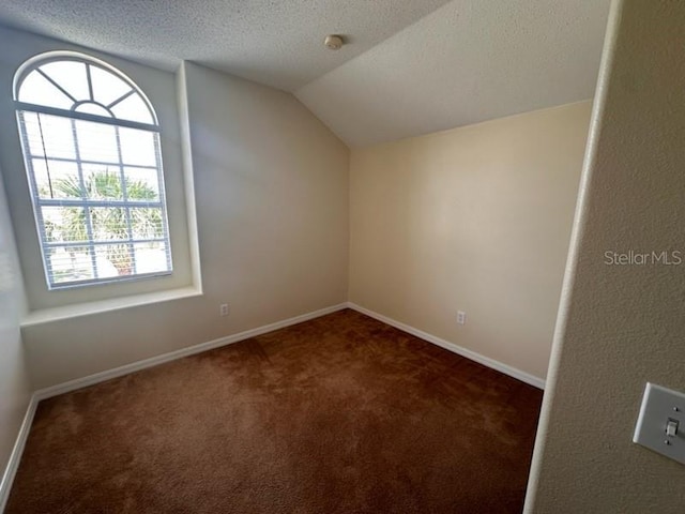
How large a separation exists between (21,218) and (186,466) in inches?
81.4

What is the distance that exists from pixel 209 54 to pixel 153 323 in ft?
7.34

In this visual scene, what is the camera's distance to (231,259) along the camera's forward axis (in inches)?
108

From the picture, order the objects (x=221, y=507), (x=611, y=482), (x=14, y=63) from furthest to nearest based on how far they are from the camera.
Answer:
(x=14, y=63) → (x=221, y=507) → (x=611, y=482)

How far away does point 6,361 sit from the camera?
1548mm

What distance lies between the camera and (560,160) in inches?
77.2

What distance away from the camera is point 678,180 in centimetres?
39

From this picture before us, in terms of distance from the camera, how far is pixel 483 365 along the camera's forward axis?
2486 millimetres

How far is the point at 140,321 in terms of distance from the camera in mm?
2326

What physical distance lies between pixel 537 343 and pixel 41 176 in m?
3.95

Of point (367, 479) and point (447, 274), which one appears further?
point (447, 274)

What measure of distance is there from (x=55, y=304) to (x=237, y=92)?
7.62ft

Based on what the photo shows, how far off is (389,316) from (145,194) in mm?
2780

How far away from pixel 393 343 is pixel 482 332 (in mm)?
842

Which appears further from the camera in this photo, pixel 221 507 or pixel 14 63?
pixel 14 63

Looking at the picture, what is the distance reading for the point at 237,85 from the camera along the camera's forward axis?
101 inches

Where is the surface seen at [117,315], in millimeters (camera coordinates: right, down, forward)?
(-1795, 465, 2223)

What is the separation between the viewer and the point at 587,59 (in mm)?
1600

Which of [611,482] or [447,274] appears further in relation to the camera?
[447,274]

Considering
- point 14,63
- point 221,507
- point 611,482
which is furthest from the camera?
point 14,63

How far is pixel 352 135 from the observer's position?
322cm

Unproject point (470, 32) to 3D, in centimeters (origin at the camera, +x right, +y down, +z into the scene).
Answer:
(78, -137, 170)

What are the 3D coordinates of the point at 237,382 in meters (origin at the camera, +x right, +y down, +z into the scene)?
(-0.83, 0.99, 2.21)
